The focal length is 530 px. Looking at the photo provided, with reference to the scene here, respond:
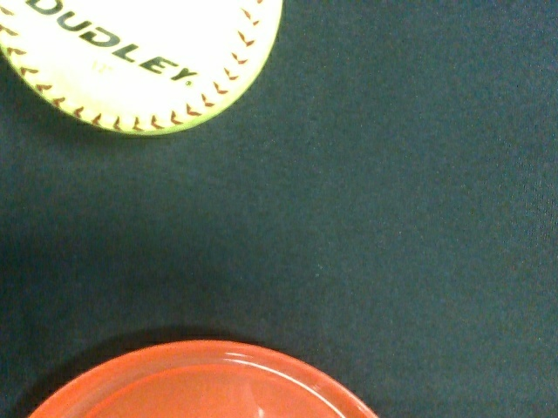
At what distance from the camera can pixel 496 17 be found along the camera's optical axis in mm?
225

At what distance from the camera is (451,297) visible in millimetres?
225

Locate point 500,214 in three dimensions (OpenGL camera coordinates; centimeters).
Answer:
(9.3, -0.2, -22.5)

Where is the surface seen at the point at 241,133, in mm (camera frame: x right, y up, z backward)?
(-17, 33, -226)

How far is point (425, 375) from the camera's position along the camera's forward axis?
0.738 ft

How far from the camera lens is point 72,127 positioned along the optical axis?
22.6 centimetres

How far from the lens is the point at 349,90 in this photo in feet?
0.74

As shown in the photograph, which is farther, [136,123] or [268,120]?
[268,120]

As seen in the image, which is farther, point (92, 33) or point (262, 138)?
point (262, 138)

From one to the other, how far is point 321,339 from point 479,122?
11.4 cm

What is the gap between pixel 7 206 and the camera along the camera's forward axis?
22.6 cm

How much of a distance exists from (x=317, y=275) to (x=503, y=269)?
7.8cm

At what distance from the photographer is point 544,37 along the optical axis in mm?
225

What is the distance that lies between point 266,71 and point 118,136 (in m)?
0.07

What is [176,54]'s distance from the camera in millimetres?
151

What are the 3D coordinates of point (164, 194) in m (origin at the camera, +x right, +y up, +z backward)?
(-0.049, 0.007, -0.226)

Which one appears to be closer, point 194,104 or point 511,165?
point 194,104

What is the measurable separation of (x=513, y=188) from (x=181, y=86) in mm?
147

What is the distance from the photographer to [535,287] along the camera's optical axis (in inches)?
8.85

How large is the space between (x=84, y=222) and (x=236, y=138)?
0.07 m

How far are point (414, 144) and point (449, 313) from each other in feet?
0.24
